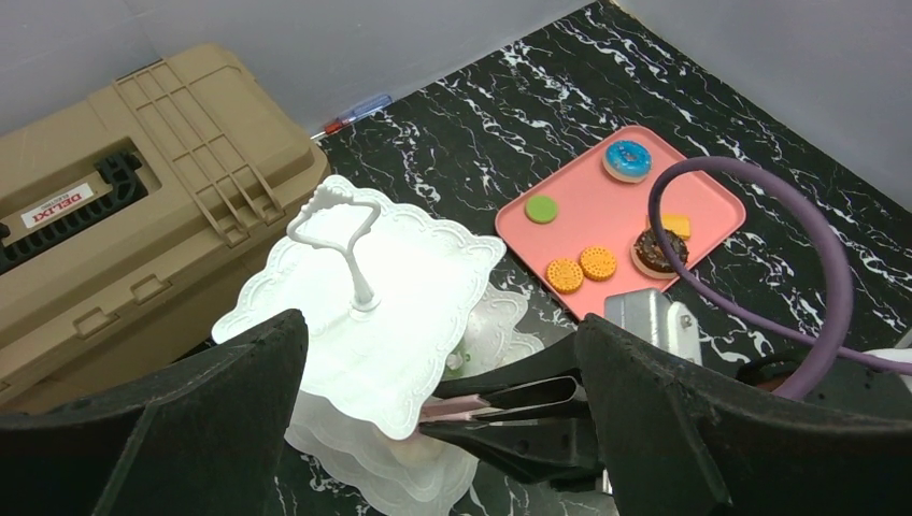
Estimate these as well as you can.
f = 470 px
### How far forward must the end effector still travel before its fingertips come level with the pale pink pastry near (465, 406) in centimetres? A rough figure will do. Just the number.
4

### Must the jaws be moved left so they line up with the pale pink pastry near (465, 406)?
No.

